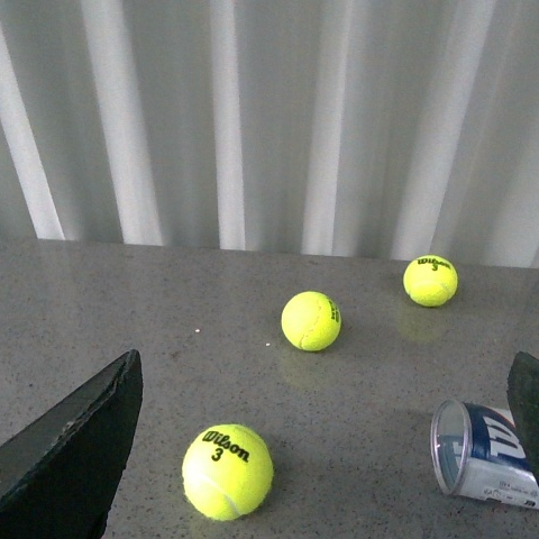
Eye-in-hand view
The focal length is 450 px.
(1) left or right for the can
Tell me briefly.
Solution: Right, I think.
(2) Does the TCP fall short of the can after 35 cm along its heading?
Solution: nope
